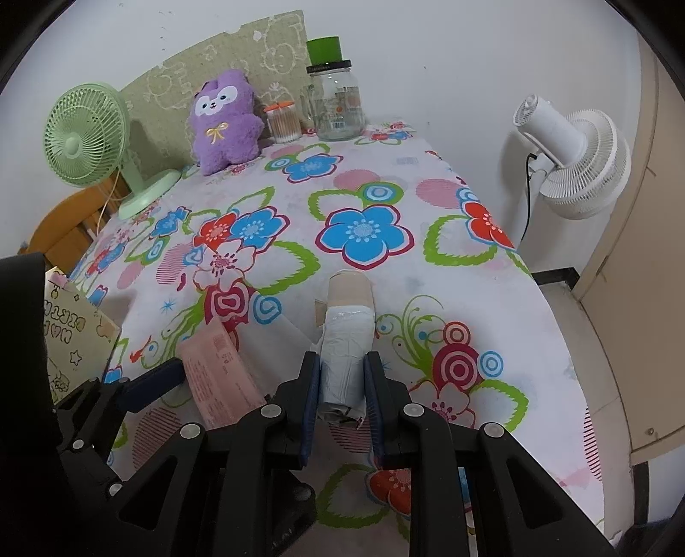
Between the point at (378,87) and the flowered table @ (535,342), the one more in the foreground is the flowered table @ (535,342).
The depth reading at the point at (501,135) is 481 mm.
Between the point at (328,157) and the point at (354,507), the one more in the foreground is the point at (354,507).
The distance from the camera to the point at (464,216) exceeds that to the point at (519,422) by 112 mm.
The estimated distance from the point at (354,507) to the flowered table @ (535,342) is 142 mm.
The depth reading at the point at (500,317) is 148 mm.
